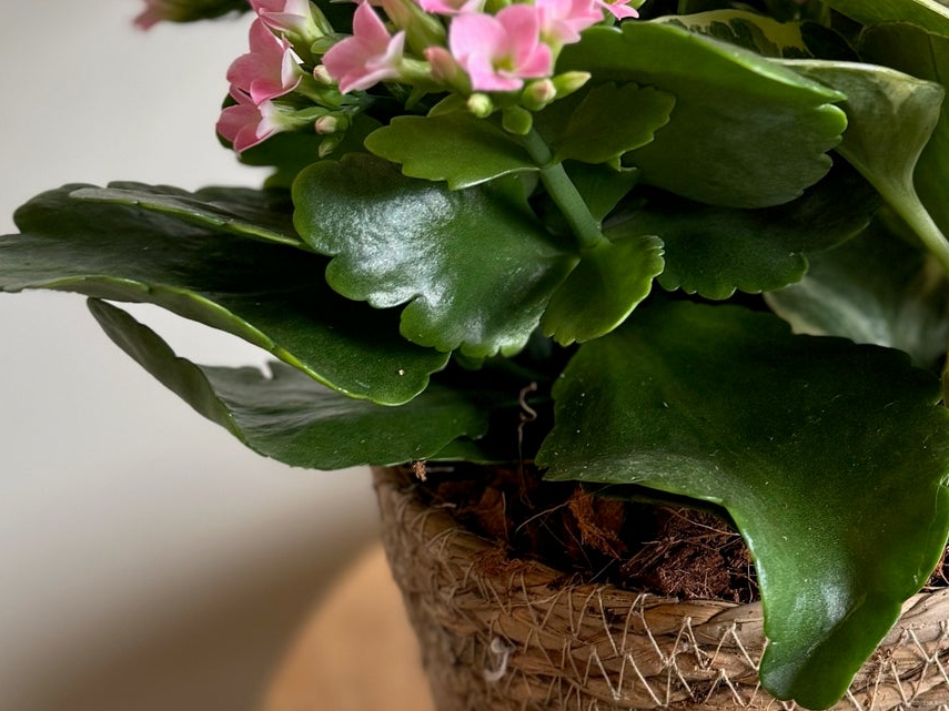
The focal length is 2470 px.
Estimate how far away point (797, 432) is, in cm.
45.2
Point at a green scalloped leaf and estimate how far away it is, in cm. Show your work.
Location: (774, 466)
Opposite edges: (612, 333), (919, 586)
Apparent size = √((919 - 612)² + (586 - 333)²) = 398 px
Real size ≈ 7.2 cm
Distance = focal length × real size / apparent size = 2470 × 7.2 / 398 = 44.7 cm
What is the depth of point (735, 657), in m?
0.462
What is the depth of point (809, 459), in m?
0.447
